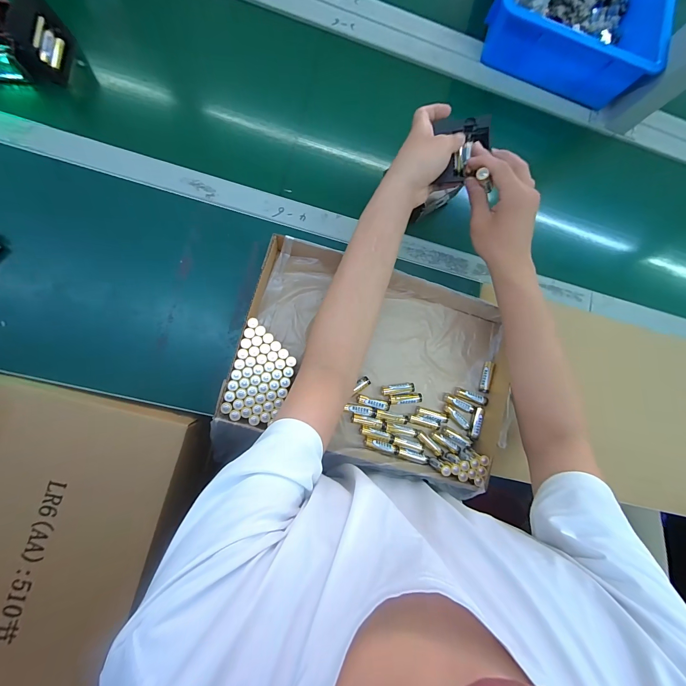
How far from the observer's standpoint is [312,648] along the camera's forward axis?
180 millimetres

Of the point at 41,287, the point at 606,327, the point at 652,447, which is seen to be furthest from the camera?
the point at 606,327

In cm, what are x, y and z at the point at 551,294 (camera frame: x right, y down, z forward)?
(35.9, -8.4, 53.0)

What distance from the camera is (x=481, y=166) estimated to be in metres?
0.37

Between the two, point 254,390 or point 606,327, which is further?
point 606,327

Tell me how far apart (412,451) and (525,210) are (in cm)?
35.1

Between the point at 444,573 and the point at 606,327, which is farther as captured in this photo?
the point at 606,327

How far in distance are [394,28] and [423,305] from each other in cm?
48.4

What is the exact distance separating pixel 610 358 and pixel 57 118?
1.14m

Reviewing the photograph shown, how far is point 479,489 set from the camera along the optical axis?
0.43 m

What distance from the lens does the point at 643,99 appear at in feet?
1.71

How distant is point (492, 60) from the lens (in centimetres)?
54.7

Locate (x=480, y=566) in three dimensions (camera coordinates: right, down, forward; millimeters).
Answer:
(108, 175, 241)

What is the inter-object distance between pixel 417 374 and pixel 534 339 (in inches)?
6.39

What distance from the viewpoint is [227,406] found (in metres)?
0.39

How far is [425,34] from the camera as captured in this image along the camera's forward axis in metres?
0.53

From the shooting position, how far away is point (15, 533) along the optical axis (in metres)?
0.45

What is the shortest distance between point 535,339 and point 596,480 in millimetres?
167

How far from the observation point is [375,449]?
0.45m

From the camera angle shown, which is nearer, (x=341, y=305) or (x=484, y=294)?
(x=341, y=305)

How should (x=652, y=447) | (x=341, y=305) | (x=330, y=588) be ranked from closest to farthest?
1. (x=330, y=588)
2. (x=341, y=305)
3. (x=652, y=447)

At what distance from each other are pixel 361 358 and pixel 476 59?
0.58 metres

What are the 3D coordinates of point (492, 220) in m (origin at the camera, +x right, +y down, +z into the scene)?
(0.189, -0.154, 0.387)
